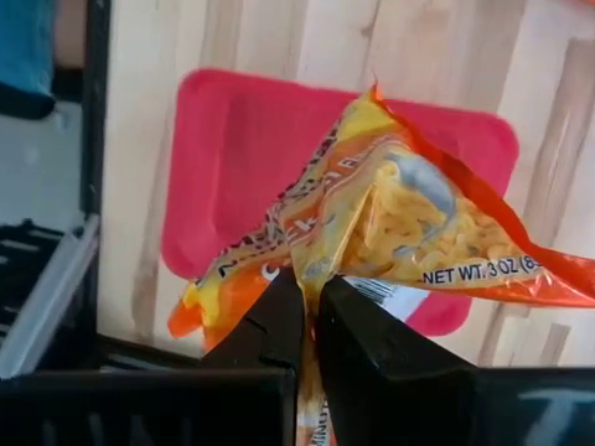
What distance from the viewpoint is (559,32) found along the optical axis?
0.819 ft

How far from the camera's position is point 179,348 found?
0.335m

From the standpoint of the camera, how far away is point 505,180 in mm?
272

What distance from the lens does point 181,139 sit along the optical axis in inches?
11.58

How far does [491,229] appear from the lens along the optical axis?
0.335 feet

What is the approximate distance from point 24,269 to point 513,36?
414 mm

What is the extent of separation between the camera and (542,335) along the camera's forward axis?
29.3 centimetres

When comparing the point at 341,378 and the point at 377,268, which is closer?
the point at 341,378

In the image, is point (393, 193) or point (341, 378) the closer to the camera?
point (341, 378)

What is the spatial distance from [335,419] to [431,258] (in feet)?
0.143

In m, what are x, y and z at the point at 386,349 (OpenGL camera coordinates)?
(0.014, -0.020, -0.064)

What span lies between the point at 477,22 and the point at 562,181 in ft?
0.378

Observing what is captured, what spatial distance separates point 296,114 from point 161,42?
0.361 feet

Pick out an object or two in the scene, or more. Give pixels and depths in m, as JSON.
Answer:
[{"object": "red tray", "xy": [242, 148], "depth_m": 0.291}]

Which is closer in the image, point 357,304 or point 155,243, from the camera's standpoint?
point 357,304

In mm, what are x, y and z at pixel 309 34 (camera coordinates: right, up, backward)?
(8, 126, -268)

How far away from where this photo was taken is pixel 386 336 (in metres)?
0.068

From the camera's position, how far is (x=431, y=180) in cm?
10.3
